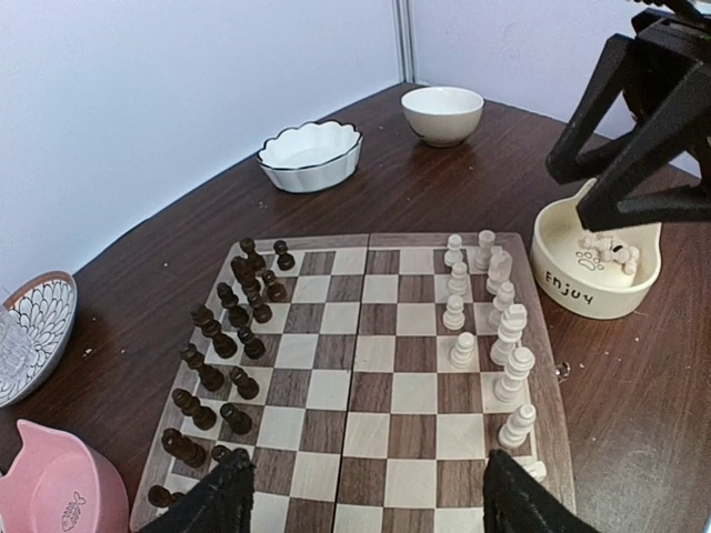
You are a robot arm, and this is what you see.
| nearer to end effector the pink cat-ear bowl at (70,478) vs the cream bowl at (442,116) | The pink cat-ear bowl. |
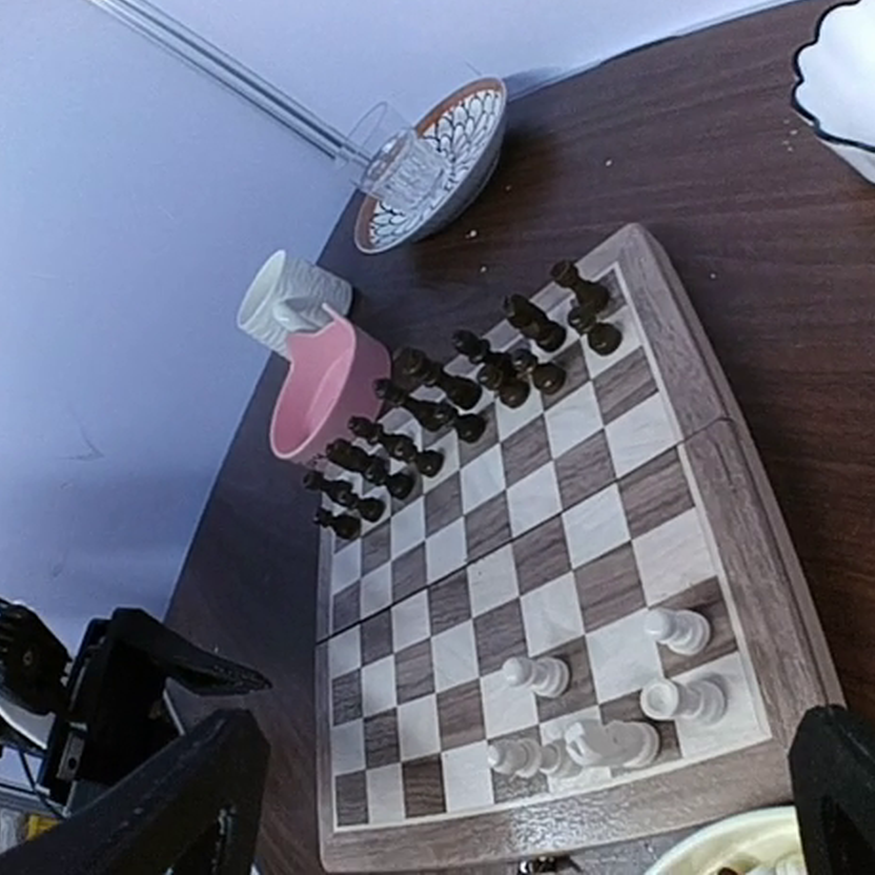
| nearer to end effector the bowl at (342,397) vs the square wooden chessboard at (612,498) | The square wooden chessboard. |
